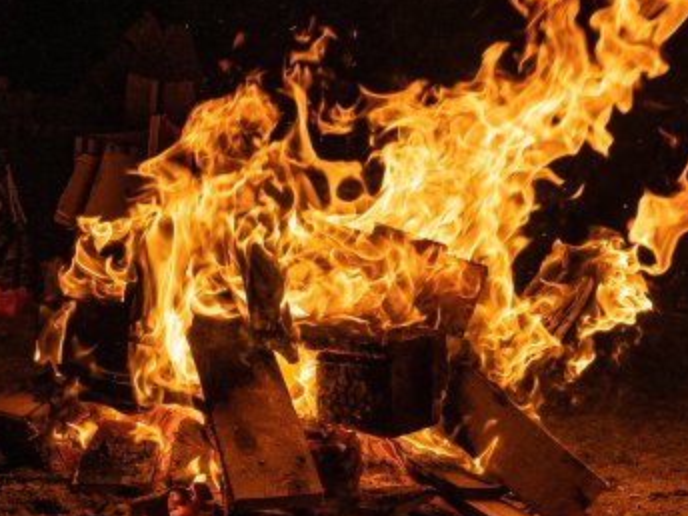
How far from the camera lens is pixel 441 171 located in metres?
7.88

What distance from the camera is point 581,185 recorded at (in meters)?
12.0

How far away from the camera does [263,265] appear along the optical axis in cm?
698

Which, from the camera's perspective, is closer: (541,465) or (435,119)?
(541,465)

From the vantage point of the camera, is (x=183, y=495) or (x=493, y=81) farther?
(x=493, y=81)

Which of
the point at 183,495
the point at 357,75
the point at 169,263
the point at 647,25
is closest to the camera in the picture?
the point at 183,495

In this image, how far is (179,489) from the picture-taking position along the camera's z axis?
242 inches

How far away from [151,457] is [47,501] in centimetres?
56

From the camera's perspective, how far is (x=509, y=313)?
7.60m

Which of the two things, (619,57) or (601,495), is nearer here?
(601,495)

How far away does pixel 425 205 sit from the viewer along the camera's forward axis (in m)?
7.81

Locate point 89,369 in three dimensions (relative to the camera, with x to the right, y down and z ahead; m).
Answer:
(-1.24, 0.54, 7.25)

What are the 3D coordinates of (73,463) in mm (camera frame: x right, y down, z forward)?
(-1218, 919, 6729)

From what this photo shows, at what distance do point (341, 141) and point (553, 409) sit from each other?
4773 millimetres

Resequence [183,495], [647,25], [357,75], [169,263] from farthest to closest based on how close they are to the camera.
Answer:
[357,75]
[647,25]
[169,263]
[183,495]

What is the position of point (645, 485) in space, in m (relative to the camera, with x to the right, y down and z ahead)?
(1.40, 1.05, 6.83)

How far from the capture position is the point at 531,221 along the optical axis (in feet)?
39.6

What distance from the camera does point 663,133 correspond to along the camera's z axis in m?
12.1

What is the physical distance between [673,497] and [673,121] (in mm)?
6297

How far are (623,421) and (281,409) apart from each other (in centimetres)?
241

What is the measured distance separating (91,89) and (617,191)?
4.69 m

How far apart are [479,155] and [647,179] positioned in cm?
471

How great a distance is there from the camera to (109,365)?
730 centimetres
